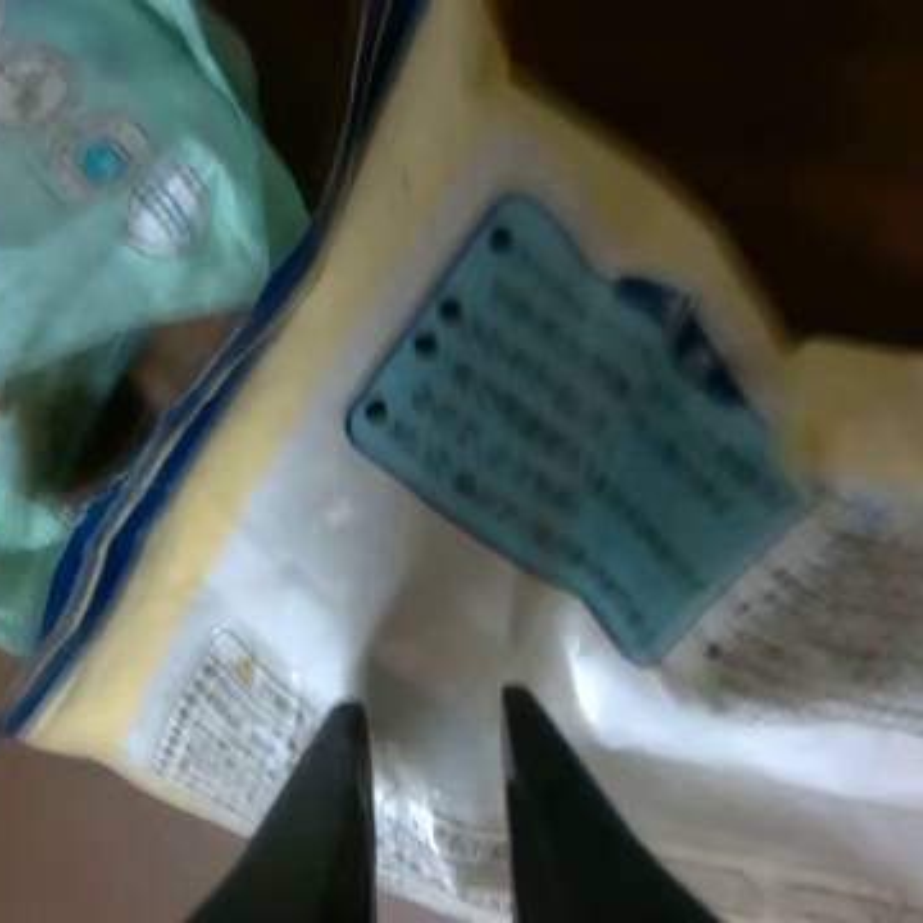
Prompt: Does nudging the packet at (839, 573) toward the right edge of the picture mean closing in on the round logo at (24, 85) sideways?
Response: no

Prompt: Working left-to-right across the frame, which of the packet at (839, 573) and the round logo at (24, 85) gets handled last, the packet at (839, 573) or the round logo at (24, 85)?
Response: the packet

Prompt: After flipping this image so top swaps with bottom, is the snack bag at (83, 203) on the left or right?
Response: left

